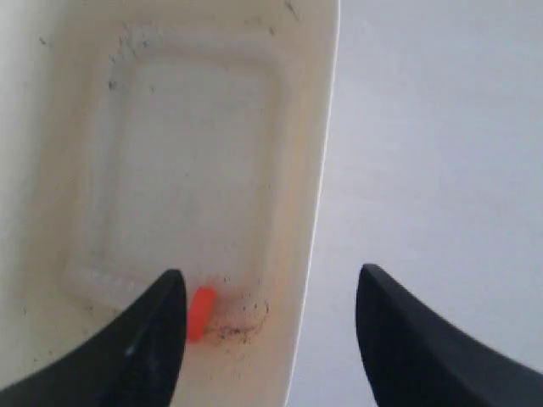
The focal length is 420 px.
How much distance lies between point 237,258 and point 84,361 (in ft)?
0.727

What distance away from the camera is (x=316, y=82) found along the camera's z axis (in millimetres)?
291

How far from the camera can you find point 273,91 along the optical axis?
0.291 meters

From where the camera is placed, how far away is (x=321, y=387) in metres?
0.292

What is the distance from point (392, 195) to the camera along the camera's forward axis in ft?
0.945

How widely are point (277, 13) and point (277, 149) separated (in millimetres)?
90

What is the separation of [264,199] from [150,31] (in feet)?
0.467

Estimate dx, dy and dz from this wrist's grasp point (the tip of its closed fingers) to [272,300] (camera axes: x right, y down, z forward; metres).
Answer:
(0.002, 0.048, 0.170)

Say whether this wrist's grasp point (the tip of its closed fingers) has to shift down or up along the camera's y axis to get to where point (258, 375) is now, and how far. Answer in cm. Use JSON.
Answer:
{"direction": "down", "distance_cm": 10.0}

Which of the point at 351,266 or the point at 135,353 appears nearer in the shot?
the point at 135,353

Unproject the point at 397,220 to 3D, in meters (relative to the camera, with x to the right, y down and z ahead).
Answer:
(0.087, 0.024, 0.288)

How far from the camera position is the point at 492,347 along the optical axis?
282 millimetres

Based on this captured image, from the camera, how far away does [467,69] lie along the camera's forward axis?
0.285 meters

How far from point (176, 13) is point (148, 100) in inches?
2.44

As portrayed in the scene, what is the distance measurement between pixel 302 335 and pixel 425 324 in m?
0.222

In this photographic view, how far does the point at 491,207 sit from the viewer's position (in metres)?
0.283

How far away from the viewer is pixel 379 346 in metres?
0.092

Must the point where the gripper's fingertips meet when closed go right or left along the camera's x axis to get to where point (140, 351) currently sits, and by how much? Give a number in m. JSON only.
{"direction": "left", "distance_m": 0.024}

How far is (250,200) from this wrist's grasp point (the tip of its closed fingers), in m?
0.174

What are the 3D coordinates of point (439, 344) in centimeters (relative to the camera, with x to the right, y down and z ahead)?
(3.1, 2.9, 7.7)

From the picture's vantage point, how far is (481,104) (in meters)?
0.284

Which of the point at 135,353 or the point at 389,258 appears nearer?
the point at 135,353

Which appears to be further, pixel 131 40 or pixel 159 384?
pixel 131 40

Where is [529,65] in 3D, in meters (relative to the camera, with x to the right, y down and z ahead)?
(0.173, -0.080, 0.282)

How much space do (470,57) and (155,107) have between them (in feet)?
0.720
